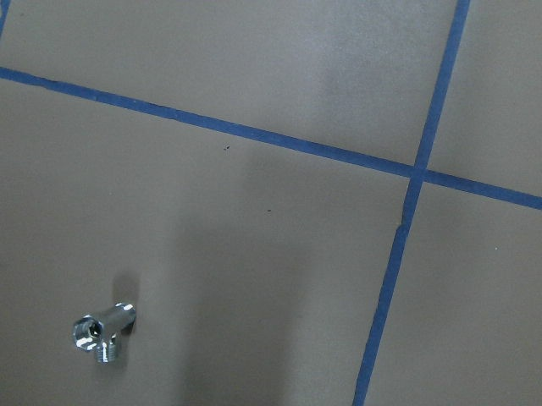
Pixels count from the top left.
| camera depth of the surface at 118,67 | 34.7cm |
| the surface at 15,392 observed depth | 34.8cm |
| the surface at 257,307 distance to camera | 32.8cm |
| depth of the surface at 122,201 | 34.3cm |
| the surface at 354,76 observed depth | 32.6cm |
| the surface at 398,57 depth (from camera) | 32.3cm |
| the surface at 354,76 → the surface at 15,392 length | 40.7cm |
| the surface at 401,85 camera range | 32.2cm |
